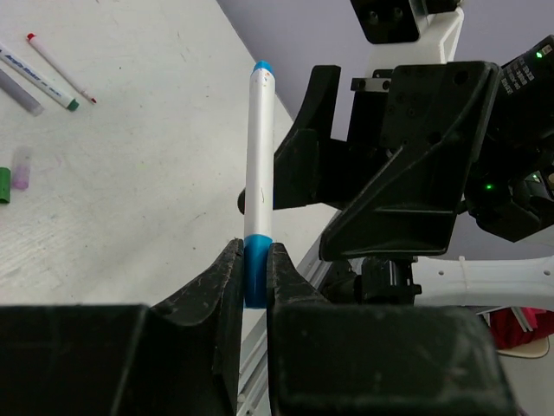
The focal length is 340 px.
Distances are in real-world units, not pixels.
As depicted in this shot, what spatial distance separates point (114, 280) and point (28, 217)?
9.4cm

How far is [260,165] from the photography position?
0.15 metres

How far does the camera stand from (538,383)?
1511mm

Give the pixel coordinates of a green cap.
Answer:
(4, 184)

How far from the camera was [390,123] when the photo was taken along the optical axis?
21.1cm

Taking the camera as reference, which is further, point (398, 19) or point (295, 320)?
point (398, 19)

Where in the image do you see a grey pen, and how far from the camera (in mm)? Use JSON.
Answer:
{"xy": [19, 91], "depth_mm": 323}

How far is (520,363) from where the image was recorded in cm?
153.0

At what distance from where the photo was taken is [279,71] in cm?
71.2

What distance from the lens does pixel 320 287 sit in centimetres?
55.6

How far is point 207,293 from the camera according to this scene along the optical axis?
3.46 inches

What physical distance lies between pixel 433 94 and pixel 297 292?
15.9cm

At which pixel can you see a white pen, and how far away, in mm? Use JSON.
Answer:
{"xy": [59, 66], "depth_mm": 371}

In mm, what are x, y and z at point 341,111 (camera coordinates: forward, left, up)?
(693, -145, 204)

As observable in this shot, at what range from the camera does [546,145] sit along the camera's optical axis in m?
0.24

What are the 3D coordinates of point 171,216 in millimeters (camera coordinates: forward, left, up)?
(408, 119, -6)

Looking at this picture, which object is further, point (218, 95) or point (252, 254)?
point (218, 95)

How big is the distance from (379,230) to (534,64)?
15.7 centimetres

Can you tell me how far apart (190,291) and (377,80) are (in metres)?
0.19

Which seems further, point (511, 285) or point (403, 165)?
point (511, 285)
